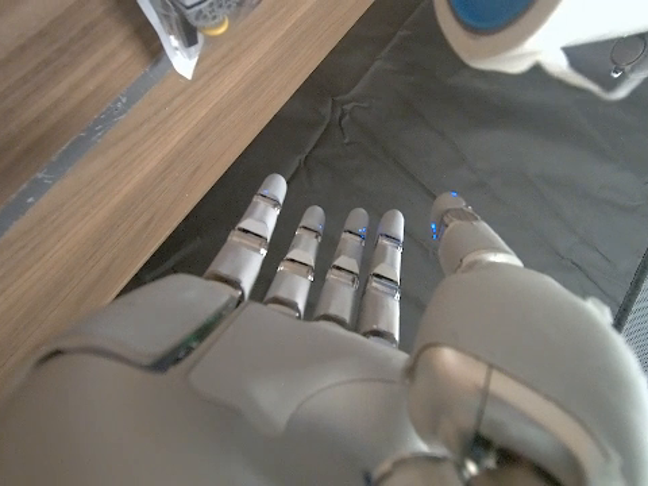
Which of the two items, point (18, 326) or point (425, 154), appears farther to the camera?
point (425, 154)

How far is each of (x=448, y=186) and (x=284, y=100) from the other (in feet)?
1.08

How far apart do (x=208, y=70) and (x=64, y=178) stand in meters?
0.14

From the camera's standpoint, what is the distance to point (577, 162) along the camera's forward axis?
2.034ft

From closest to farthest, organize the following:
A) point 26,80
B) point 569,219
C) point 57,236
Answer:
point 26,80
point 57,236
point 569,219

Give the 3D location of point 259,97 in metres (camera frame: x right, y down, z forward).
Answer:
(-0.083, -0.178, 0.418)

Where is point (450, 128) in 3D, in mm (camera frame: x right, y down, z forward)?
(250, -206, 572)

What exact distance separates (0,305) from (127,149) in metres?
0.15

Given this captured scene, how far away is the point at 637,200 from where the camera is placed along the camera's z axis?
2.101 feet

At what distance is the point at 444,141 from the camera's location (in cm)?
56.8

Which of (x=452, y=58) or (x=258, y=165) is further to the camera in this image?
(x=452, y=58)

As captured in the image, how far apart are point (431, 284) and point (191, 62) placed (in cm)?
47.3

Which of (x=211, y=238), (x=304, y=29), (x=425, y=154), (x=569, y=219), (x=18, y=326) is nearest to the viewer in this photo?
(x=18, y=326)

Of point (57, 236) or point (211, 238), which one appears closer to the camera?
point (57, 236)

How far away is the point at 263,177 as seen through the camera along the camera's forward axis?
1.648 ft

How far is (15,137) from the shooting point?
181 mm

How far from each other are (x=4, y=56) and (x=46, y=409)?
17.5cm

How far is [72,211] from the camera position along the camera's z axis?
256 mm

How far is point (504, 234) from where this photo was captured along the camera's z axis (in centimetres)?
57.9

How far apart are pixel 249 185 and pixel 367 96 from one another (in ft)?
0.85

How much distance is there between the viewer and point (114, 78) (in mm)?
209

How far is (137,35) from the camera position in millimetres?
202

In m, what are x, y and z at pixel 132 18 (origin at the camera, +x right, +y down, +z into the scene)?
(-0.110, -0.121, 0.192)
